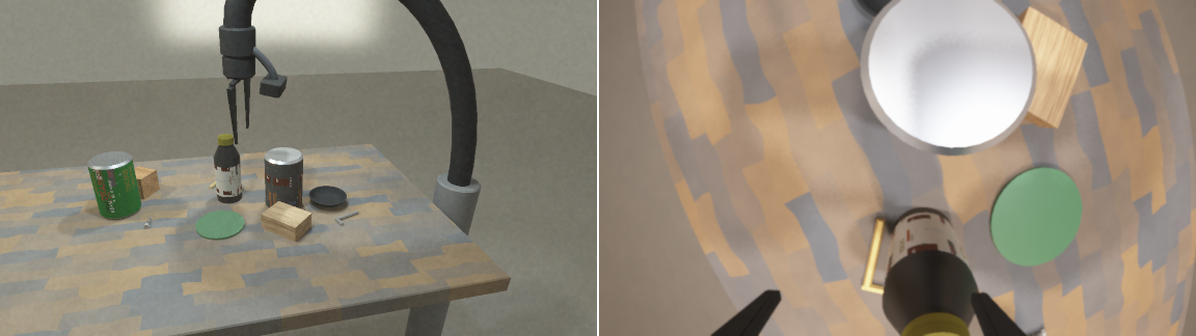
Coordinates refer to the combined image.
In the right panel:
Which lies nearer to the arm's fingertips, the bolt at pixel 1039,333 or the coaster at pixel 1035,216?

coaster

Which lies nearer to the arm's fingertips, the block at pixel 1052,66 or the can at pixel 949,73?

can

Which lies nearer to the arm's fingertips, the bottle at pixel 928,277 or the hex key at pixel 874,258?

bottle

